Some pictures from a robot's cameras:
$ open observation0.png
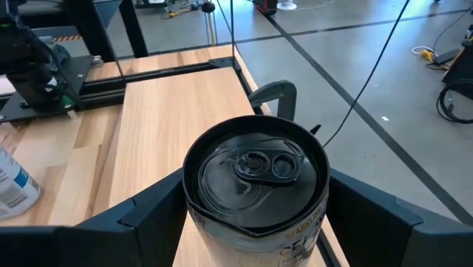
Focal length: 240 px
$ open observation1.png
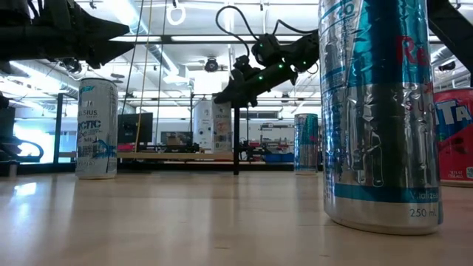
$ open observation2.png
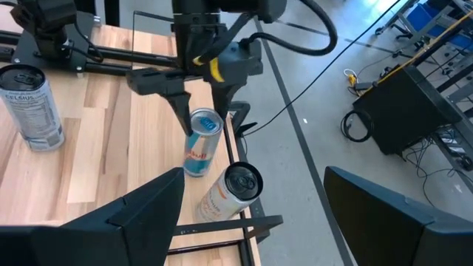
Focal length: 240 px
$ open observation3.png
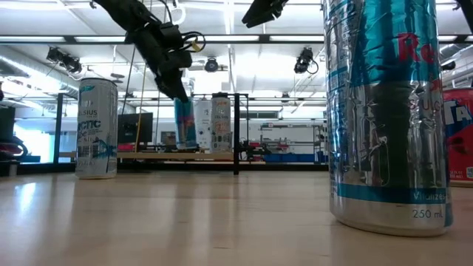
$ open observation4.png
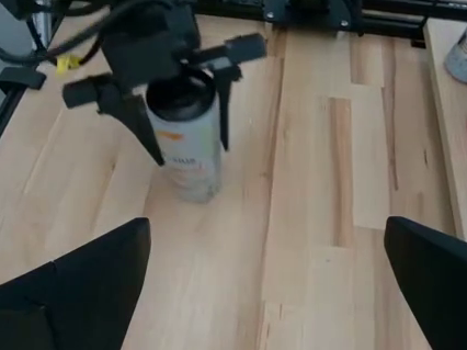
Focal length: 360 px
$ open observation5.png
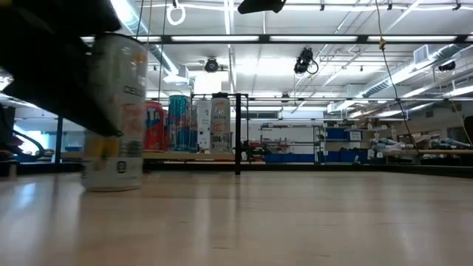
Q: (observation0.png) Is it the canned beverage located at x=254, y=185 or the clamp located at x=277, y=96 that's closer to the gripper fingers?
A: It's the canned beverage that's closer.
